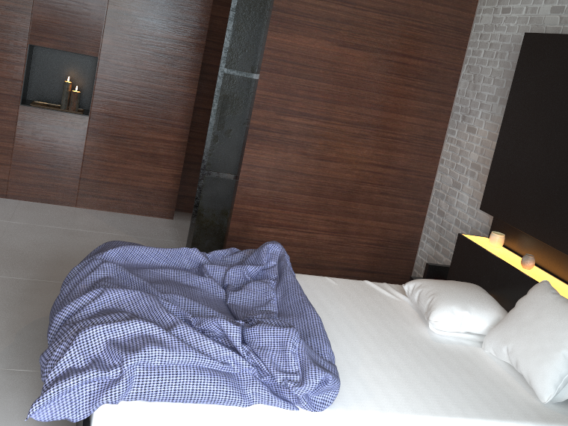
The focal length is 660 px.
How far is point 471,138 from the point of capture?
4.65 m

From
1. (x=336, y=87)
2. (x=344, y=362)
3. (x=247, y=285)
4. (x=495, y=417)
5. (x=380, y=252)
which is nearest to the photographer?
(x=495, y=417)

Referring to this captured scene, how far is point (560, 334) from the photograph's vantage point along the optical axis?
289cm

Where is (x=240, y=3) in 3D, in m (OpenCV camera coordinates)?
(-0.30, -1.44, 4.43)

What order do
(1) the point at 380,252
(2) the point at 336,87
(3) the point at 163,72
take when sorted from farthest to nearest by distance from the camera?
(3) the point at 163,72
(1) the point at 380,252
(2) the point at 336,87

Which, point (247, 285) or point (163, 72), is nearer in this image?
point (247, 285)

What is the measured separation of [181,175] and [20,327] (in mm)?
2577

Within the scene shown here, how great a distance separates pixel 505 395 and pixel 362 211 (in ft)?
7.57

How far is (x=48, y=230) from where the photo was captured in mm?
4968

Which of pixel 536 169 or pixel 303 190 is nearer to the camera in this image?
pixel 536 169

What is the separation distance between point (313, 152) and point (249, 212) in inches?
25.1

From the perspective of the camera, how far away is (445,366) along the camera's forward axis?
3.00m

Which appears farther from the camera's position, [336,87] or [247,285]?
[336,87]

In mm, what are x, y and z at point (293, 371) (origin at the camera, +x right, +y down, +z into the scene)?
(33, 555, 2377)

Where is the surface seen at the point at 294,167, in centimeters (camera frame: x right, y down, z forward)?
(8, -33, 476)

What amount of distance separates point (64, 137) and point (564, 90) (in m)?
3.88

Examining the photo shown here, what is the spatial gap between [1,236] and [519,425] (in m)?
3.58

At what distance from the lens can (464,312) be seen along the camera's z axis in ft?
10.9

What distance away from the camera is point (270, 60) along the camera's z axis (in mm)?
4494

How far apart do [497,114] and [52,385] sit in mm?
3343

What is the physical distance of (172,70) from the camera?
18.2ft

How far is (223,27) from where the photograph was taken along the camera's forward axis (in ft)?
19.1

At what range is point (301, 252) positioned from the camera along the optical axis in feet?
16.3
